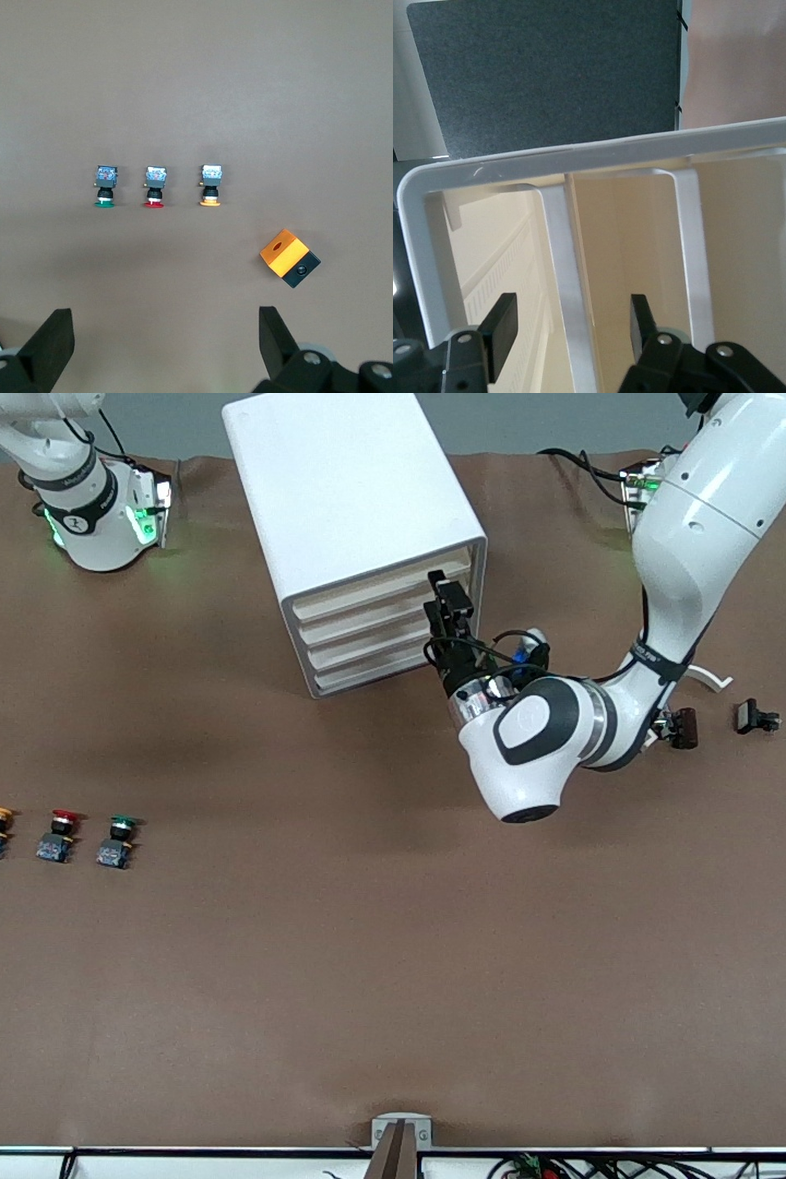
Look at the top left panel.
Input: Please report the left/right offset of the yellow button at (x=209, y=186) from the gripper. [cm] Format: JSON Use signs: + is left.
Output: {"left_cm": -5.7}
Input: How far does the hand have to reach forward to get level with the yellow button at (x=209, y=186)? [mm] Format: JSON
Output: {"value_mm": 443}
